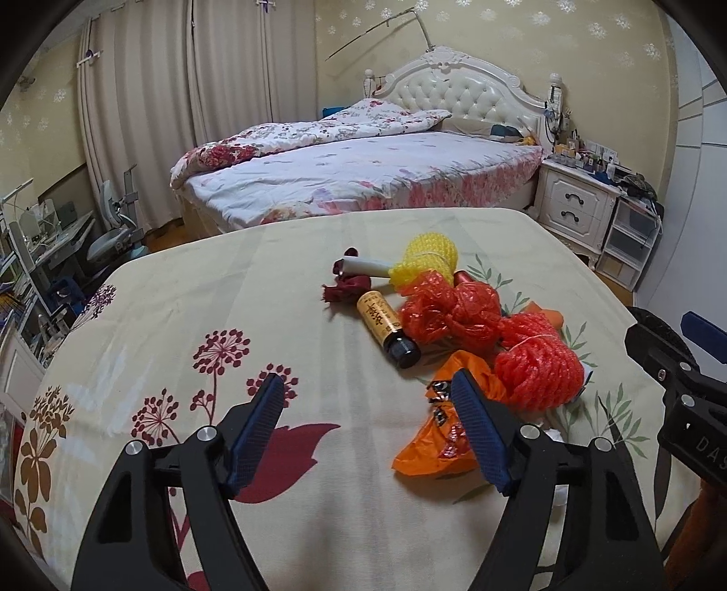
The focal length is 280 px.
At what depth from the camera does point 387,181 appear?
62.1 cm

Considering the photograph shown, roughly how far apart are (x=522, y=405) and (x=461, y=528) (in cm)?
7.8

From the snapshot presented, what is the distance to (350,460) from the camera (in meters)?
0.149

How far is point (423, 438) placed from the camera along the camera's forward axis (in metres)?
0.145

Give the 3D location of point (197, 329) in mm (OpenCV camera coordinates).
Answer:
(-168, 23, 240)

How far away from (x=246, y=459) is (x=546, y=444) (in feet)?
0.294

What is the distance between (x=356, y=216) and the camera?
0.403m

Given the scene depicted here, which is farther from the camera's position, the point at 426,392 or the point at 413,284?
the point at 413,284

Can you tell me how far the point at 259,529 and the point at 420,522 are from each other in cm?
9.2

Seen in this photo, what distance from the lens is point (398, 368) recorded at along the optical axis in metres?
0.201

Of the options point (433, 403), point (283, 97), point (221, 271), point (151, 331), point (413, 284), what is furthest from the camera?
point (283, 97)

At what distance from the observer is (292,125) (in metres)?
1.603

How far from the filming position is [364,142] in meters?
1.164

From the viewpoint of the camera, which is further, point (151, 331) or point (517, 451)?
point (151, 331)

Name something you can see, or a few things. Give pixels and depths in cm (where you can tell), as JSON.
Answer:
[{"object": "red foam net", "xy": [539, 368]}, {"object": "brown bottle", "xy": [386, 328], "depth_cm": 20.4}, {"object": "orange wrapper", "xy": [436, 441], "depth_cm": 13.4}, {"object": "white tube", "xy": [364, 267], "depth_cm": 25.2}, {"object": "red plastic bag", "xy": [450, 314], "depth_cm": 18.7}, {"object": "bed", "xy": [364, 182], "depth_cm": 59.5}]

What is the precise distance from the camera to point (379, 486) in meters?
0.136

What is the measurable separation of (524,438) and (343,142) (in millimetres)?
1396

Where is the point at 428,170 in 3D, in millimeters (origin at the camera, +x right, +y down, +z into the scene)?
(174, -388, 718)
